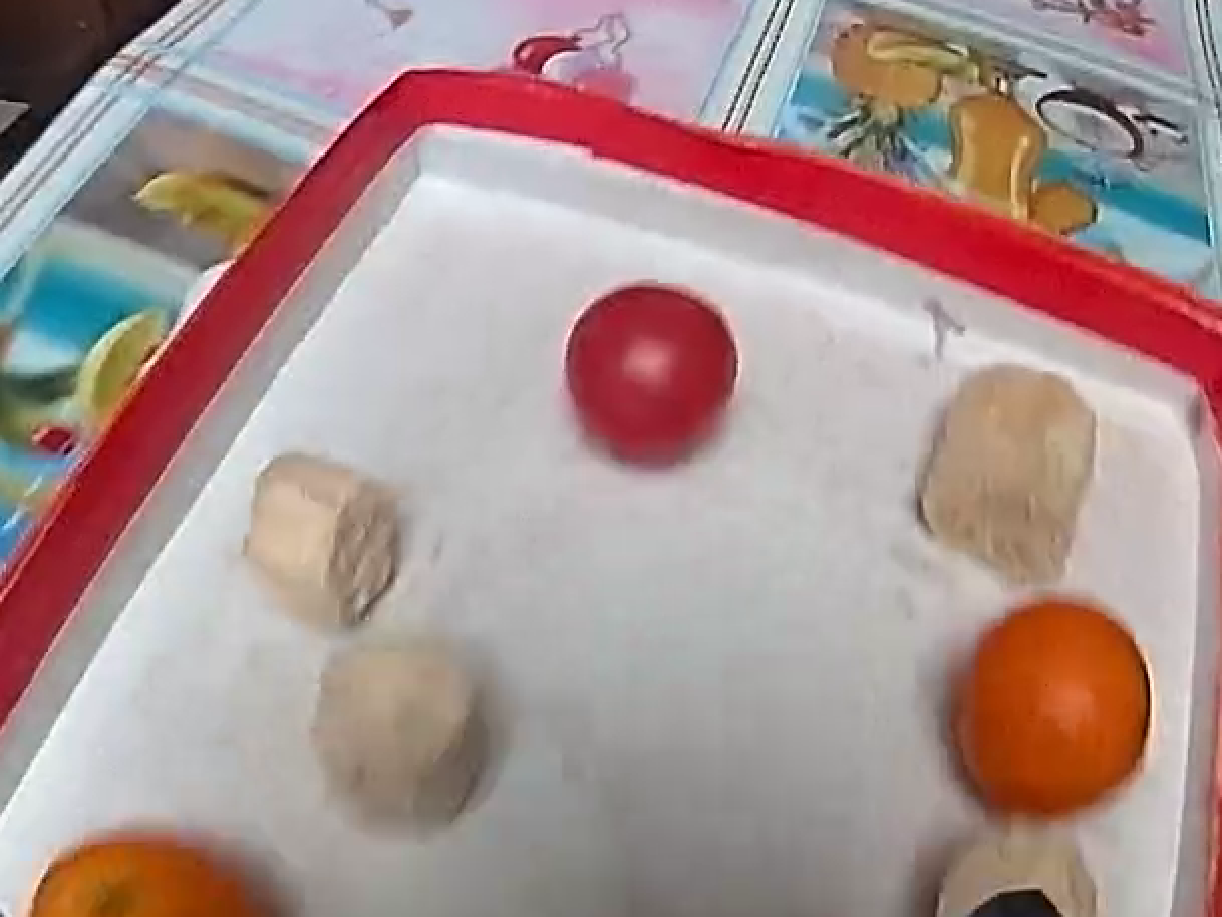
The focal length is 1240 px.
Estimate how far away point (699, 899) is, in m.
0.18
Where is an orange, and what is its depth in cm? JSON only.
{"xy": [1050, 719], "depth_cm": 16.6}
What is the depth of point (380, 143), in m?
0.25
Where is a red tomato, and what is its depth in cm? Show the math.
Pixel: (649, 358)
Endpoints: (626, 462), (670, 287)
Span in the image = √((670 − 626)² + (462 − 287)²) = 180 px
Real span ≈ 3.2 cm
Distance = focal length × real span / span in the image = 1240 × 3.2 / 180 = 22.0 cm
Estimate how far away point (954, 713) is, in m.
0.20
